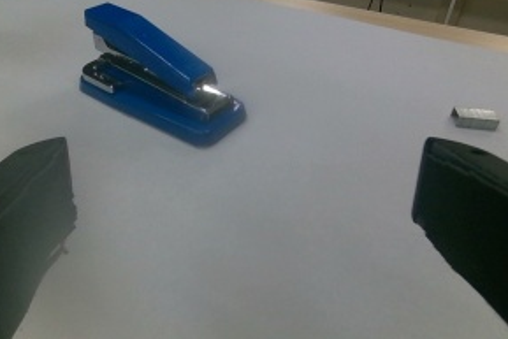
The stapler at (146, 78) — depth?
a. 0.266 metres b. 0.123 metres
a
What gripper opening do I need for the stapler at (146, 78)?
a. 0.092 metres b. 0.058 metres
b
